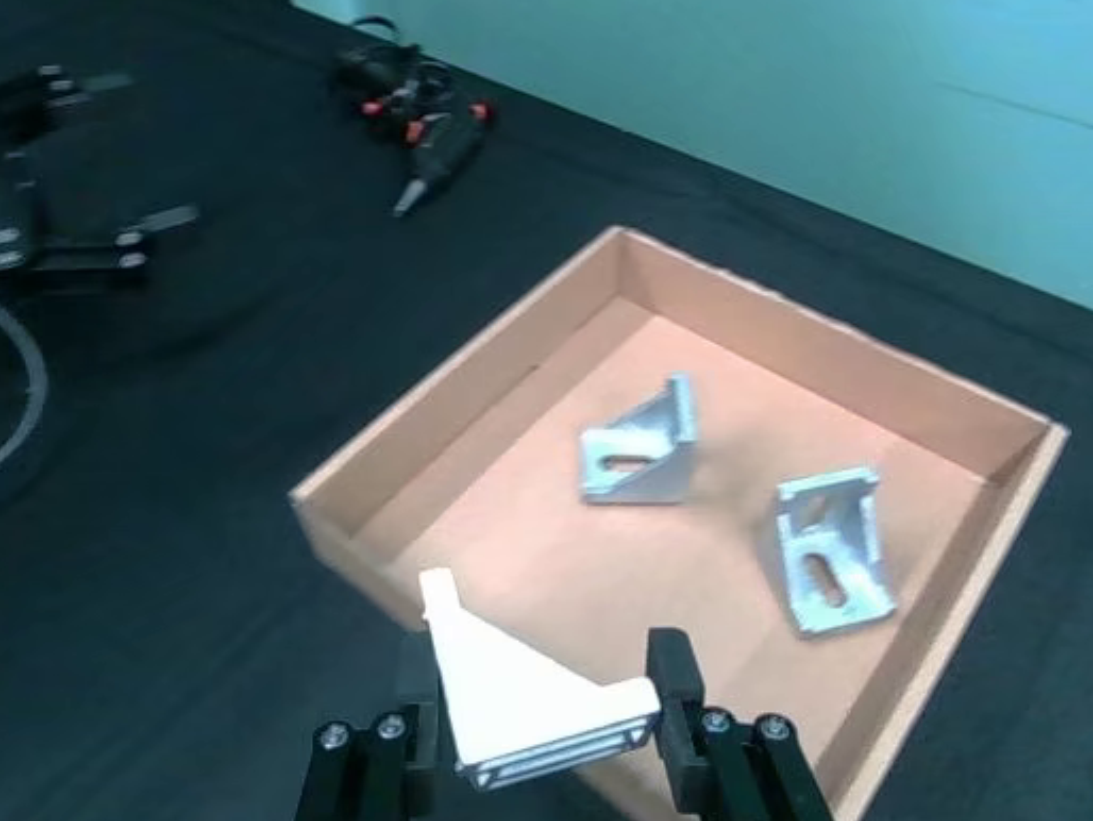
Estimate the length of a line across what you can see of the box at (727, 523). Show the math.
Real size ≈ 20.1 cm
Endpoints: (426, 380), (960, 633)
Size in pixels = √((960 − 426)² + (633 − 380)²) = 591 px
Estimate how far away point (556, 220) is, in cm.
46.6
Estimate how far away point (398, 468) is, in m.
0.337
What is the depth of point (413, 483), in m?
0.346
